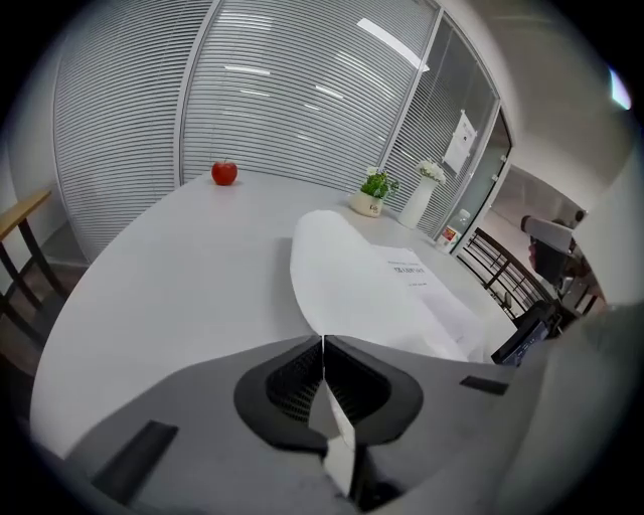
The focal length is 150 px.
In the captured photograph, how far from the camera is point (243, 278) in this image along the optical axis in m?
0.173

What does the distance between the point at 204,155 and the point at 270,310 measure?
34.22 inches

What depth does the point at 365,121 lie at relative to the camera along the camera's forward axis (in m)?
0.664

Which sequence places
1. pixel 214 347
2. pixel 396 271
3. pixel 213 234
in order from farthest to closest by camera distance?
pixel 396 271 → pixel 213 234 → pixel 214 347

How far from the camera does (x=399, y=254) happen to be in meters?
0.332

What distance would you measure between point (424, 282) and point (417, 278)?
0.017m

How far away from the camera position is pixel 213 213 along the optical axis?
26.7 cm

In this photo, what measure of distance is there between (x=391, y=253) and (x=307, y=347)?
11.54 inches

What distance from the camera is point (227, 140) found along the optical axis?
1.786 ft

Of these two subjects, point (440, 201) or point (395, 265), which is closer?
point (395, 265)

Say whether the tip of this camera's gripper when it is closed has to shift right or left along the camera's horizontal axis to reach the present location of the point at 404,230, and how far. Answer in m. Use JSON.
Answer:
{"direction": "right", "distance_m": 0.318}

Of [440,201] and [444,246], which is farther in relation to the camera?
[440,201]

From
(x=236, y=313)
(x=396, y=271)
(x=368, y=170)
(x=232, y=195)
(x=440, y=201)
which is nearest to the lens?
(x=236, y=313)

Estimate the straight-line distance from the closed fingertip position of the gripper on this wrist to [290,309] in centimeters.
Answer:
6.6

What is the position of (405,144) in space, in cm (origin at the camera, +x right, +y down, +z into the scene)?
(52.9, -75.6, 79.6)

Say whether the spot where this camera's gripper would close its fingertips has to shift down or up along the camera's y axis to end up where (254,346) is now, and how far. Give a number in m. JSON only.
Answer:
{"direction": "down", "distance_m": 0.025}

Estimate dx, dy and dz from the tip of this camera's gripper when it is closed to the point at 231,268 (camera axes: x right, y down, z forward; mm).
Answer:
(-129, -41, 69)

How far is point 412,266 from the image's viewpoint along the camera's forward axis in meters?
0.307

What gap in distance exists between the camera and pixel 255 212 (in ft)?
1.043

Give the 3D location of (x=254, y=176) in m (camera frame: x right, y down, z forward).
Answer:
(-0.316, -0.366, 0.595)

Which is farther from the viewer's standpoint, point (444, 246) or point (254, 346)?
point (444, 246)

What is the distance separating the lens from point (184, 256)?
0.165m

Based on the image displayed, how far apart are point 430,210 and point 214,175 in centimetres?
163.8

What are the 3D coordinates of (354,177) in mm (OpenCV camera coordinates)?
(187, -510, 881)

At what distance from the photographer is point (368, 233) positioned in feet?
1.357

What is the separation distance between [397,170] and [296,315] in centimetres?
114.9
